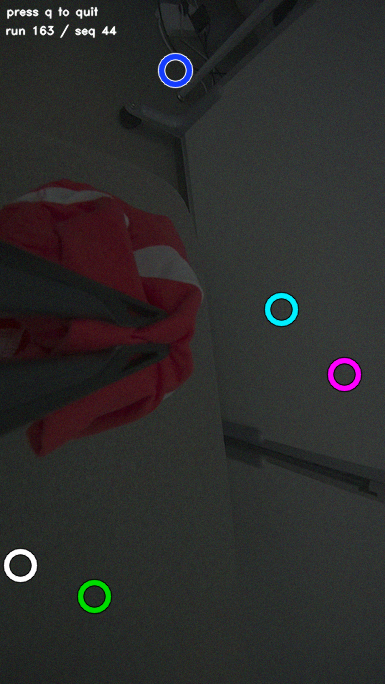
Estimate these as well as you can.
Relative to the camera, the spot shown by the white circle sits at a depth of 22.3 cm.
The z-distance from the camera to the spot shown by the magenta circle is 52.0 cm.
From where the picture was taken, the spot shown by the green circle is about 26.0 cm away.
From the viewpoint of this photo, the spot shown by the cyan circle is 60.3 cm away.
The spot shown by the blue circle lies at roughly 94.9 cm from the camera.
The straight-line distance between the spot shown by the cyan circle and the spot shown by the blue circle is 105.0 cm.
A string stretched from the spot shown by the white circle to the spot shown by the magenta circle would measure 57.9 cm.
